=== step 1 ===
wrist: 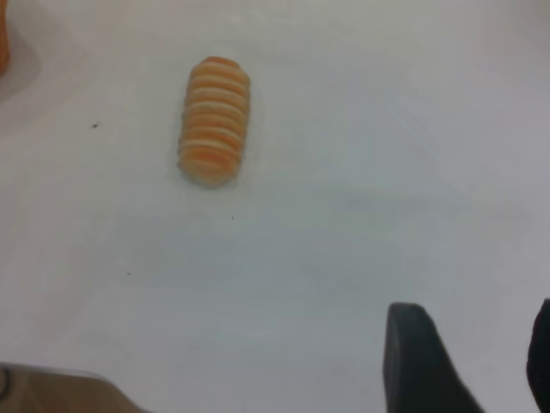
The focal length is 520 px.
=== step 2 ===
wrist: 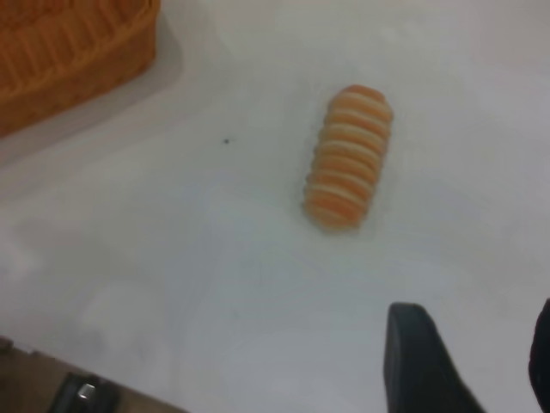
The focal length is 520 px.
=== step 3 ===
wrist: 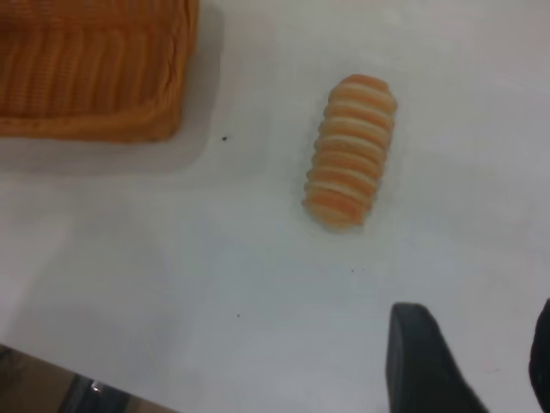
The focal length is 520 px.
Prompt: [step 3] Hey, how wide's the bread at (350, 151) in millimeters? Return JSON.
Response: {"answer_mm": 62}

